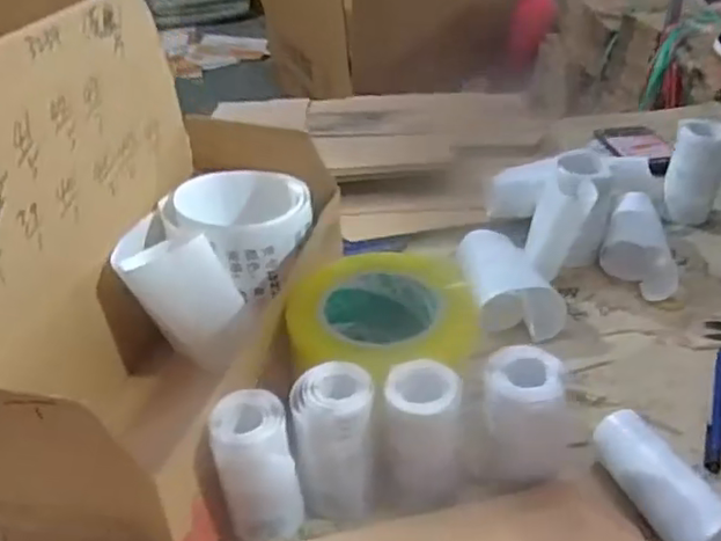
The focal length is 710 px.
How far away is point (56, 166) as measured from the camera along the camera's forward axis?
0.46 meters

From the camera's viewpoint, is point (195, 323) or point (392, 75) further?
point (392, 75)

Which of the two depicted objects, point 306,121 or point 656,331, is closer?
point 656,331

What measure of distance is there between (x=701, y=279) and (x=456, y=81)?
2.12 meters

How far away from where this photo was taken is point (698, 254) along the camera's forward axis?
69.9cm

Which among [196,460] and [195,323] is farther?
[195,323]

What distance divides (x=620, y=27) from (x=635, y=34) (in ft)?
0.20

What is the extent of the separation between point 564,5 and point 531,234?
6.545 feet

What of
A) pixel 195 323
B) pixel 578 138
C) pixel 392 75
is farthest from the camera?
pixel 392 75

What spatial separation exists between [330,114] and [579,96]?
1495mm

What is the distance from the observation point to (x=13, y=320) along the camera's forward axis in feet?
1.47

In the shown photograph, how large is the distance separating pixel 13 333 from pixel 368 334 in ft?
0.76

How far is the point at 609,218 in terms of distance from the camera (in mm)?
673

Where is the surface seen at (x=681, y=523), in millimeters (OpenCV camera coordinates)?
(190, 150, 403)

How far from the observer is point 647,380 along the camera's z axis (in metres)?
0.55

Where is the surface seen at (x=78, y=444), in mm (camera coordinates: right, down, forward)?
(-132, 82, 356)

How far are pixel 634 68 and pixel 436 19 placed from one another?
2.667 ft

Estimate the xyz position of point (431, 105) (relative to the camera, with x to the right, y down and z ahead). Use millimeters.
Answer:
(108, -248, 1079)

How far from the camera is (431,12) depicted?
8.384 ft

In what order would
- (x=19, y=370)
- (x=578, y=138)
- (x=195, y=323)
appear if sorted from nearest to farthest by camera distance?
(x=19, y=370), (x=195, y=323), (x=578, y=138)

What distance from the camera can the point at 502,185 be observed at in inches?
26.48

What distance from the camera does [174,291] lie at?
519 millimetres

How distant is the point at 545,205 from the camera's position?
632mm
